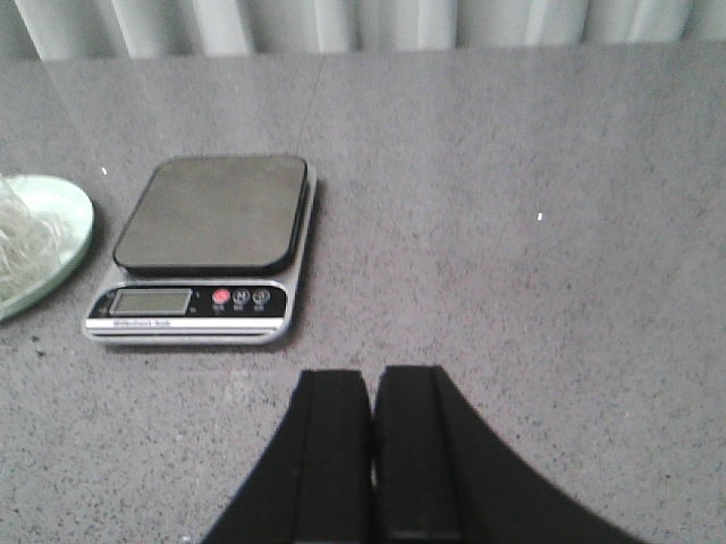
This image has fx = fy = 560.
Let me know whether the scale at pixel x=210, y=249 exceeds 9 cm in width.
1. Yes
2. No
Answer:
1
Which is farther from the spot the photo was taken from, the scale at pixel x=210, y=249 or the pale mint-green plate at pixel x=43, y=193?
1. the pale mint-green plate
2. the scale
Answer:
1
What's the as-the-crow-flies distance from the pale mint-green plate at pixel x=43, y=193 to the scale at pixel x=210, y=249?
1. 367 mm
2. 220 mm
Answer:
2
